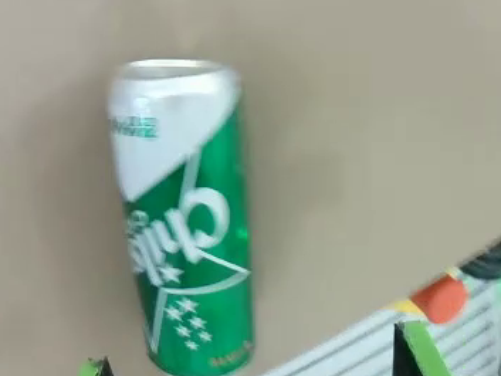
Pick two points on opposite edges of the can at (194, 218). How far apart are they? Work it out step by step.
Actual span ≈ 4.8 cm
Edges: (126, 222), (246, 216)
Span in pixels = √((246 - 126)² + (222 - 216)²) = 120 px
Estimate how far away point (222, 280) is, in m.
0.203
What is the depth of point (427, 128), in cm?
27.0
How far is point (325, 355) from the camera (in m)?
0.466
